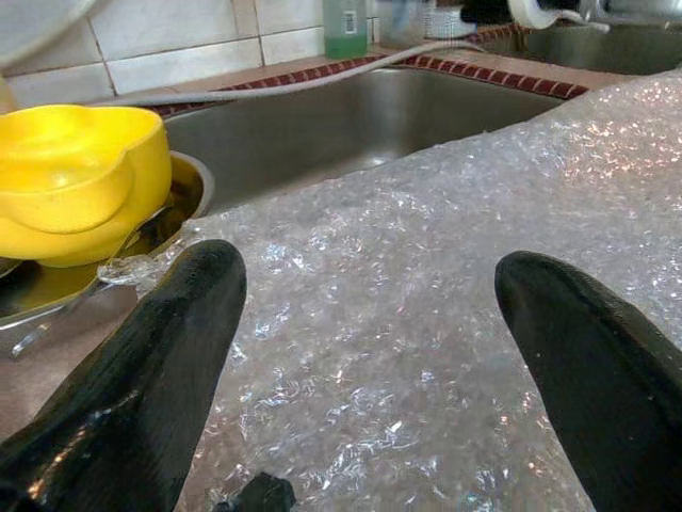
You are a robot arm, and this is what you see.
depth order the surface at column 440, row 363 vs the surface at column 165, row 165 - farther = The surface at column 165, row 165
distance from the surface at column 6, row 110 to the surface at column 368, row 292 = 31.9 centimeters
depth at the surface at column 183, row 322 = 7.0 centimeters
camera-to-surface at column 368, row 292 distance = 14.1 centimeters
estimated depth of the surface at column 6, row 110 = 30.4 centimeters
the surface at column 324, row 440 observed depth = 11.3 centimeters
the surface at column 299, row 155 distance from viewpoint = 55.7 centimeters
